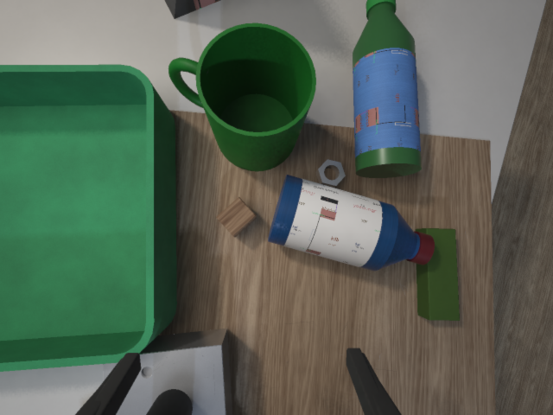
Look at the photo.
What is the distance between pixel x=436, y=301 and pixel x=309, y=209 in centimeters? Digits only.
16.4
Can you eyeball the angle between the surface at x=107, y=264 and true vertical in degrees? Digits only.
90
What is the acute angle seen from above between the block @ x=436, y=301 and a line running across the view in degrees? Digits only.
88
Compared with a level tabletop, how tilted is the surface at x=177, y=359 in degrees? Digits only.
0
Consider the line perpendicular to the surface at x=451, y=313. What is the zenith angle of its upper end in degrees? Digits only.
0
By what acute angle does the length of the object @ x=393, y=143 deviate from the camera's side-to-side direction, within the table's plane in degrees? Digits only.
90
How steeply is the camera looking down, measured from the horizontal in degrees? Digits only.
82
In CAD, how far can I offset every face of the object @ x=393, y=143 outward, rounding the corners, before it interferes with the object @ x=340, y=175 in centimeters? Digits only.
1.1
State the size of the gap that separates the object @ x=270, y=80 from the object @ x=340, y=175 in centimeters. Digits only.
3.4
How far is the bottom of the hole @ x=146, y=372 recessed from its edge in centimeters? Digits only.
0.4
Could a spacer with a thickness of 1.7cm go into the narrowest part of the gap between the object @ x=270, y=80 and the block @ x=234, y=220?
yes
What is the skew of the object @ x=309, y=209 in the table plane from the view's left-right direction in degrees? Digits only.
15
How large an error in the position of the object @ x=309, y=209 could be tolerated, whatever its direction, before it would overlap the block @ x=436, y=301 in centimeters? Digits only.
0.6
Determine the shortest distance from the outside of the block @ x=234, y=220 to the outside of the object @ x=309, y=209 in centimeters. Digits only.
1.7
